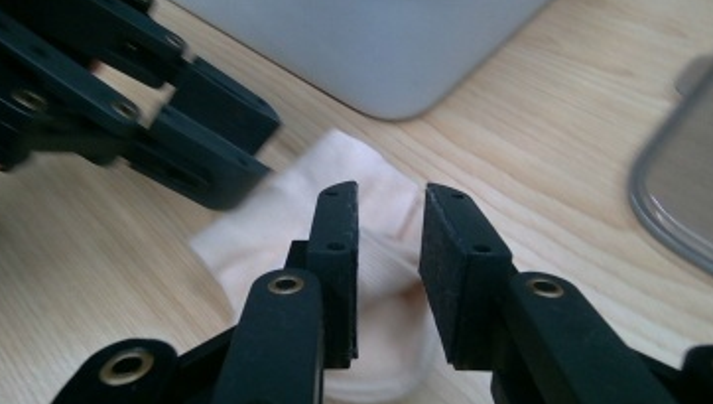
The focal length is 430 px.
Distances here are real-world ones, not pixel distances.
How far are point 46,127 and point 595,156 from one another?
224mm

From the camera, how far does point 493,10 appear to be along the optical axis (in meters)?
0.217

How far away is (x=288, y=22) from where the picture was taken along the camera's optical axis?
21.5cm

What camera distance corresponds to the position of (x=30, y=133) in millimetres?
100

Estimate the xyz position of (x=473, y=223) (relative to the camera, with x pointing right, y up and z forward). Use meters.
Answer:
(0.022, -0.004, 0.082)

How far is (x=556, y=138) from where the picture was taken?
22.0 centimetres

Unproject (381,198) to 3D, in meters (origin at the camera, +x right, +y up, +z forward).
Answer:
(0.010, 0.002, 0.177)

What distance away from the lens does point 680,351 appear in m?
0.158

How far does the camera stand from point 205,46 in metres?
0.270

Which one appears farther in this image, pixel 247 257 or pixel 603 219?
pixel 603 219

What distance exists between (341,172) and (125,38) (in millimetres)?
93

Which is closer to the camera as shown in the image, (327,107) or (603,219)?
(603,219)

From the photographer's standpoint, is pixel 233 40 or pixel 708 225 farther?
pixel 233 40

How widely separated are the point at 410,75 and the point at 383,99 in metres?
0.020

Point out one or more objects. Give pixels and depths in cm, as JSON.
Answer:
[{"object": "sock", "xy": [253, 237], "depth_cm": 16.8}]

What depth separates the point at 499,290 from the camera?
7.4 centimetres

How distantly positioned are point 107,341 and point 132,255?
0.125 ft

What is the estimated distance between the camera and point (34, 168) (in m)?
0.217
